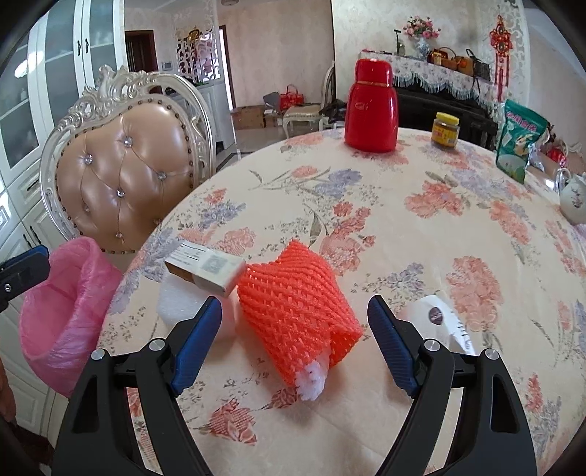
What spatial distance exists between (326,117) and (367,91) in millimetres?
1954

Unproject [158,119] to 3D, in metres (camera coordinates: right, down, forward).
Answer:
(-0.321, -0.289, 0.402)

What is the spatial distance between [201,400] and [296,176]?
380 millimetres

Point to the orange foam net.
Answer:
(297, 311)

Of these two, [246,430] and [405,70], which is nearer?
[246,430]

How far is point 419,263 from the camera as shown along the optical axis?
0.793 feet

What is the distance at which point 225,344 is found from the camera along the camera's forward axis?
0.610ft

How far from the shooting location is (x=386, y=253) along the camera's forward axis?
0.843 ft

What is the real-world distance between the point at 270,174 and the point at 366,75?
13.02 inches

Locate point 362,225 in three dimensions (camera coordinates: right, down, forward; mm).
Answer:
(92, -23, 298)

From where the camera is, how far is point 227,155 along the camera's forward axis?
2803mm

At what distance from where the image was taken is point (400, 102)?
1648mm

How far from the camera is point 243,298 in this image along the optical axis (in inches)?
6.72

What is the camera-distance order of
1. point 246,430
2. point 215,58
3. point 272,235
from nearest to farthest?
point 246,430 < point 272,235 < point 215,58

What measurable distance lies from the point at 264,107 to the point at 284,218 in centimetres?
380.5

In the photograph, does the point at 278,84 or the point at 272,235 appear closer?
the point at 272,235

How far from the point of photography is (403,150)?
0.514 meters

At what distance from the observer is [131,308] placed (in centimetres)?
21.1
